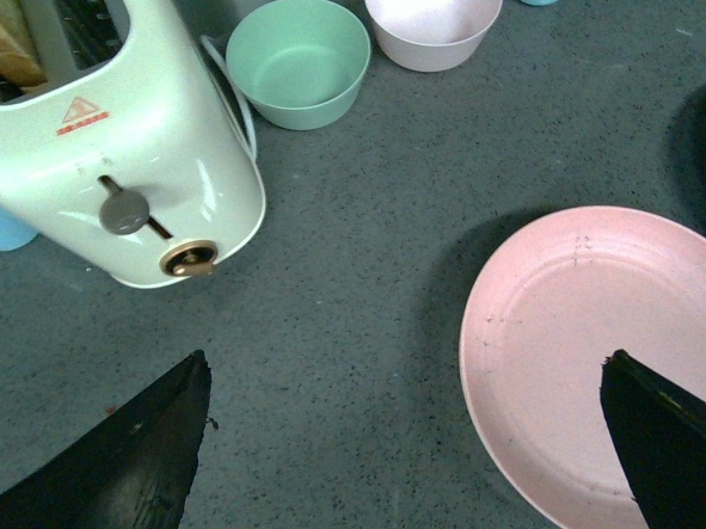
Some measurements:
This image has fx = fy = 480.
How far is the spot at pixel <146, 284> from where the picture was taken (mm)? That's 349mm.
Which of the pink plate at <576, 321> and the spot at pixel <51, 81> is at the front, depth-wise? That's the spot at pixel <51, 81>.
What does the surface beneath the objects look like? It is a dark grey, speckled surface, like a countertop.
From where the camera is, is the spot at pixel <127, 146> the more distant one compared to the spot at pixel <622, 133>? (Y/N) N
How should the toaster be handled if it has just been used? Let it cool before touching it.
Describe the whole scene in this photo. A pale toaster with a lever and a knob stands at the upper left, near a green bowl-like container and a pale pinkish one. A round pink plate lies on the right side of the dark speckled surface. Two dark gripper fingers reach in from the bottom corners.
